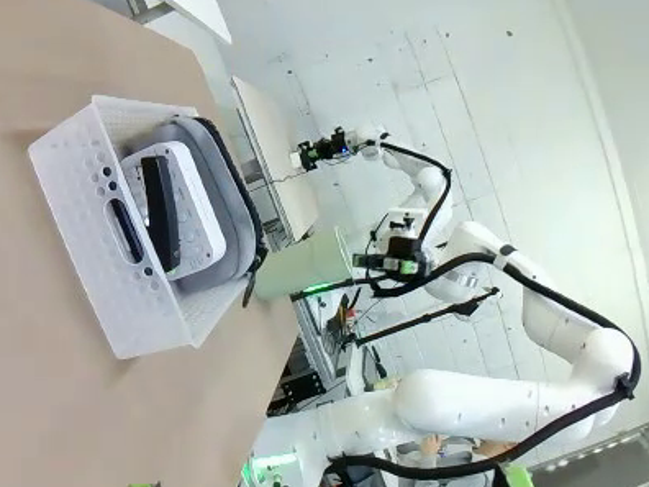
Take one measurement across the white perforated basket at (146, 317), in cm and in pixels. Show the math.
Physical size ~ 20.8 cm
Edge pixels: (102, 97), (173, 346)
Size in the image = sqrt((173 - 102)**2 + (346 - 97)**2) = 259 px
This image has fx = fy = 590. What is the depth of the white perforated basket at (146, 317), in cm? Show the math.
Distance from the camera = focal length * physical size / size in the image = 590 * 20.8 / 259 = 47.4 cm
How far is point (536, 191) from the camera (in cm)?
333.8
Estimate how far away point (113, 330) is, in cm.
47.2
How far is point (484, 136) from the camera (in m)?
3.307
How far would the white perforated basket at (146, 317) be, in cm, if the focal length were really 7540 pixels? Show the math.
Distance from the camera = focal length * physical size / size in the image = 7540 * 20.8 / 259 = 605.5 cm
